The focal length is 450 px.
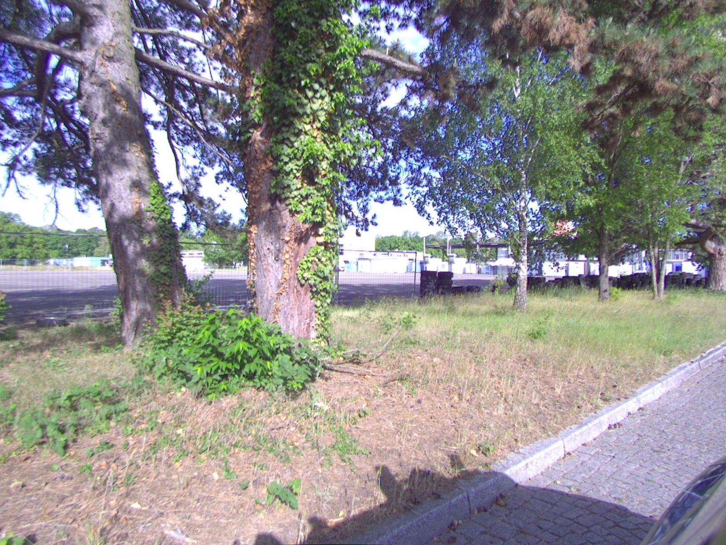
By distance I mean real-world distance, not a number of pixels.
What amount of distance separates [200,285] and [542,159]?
10175 mm

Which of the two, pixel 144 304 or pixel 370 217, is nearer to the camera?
pixel 144 304

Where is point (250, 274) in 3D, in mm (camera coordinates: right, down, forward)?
(-1217, 22, 4810)

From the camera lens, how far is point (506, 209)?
13.6m

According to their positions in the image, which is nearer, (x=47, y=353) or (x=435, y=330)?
(x=47, y=353)

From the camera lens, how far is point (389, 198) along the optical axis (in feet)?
40.1

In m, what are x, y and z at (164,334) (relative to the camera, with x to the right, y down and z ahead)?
(-1.99, 0.60, 4.40)

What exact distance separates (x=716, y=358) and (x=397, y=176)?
703 cm

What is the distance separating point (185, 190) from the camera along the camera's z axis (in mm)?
10498

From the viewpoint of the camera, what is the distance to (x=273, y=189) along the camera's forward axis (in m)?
4.52

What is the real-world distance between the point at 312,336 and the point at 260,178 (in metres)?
2.92

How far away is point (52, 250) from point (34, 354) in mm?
5621

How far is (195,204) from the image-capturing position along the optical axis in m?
10.4

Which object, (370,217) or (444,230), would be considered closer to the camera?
(370,217)

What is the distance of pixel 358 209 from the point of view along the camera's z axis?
40.9ft

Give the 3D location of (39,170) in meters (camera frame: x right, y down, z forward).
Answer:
(-7.80, -2.36, 10.38)

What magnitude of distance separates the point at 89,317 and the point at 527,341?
7.76m

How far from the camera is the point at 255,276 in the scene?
468 cm

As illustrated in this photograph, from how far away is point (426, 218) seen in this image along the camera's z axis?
1344 centimetres

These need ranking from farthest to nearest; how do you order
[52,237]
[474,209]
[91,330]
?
1. [474,209]
2. [52,237]
3. [91,330]

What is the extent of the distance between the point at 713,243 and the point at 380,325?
2492 centimetres

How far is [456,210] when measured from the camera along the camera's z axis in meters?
13.7

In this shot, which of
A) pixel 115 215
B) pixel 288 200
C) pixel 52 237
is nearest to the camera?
pixel 288 200
